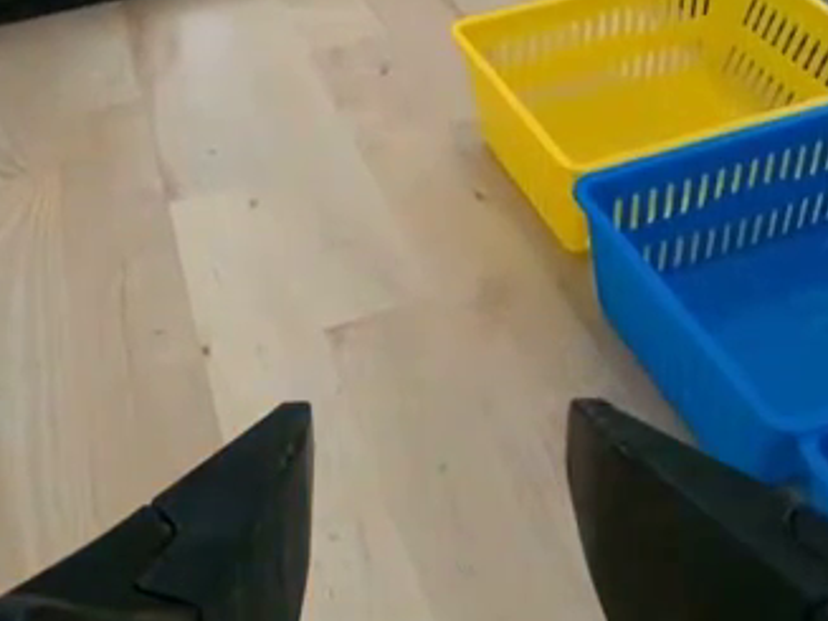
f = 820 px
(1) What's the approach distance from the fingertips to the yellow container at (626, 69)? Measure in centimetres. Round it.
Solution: About 31 centimetres along the axis.
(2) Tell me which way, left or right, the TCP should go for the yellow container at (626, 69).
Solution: Right, that's it.
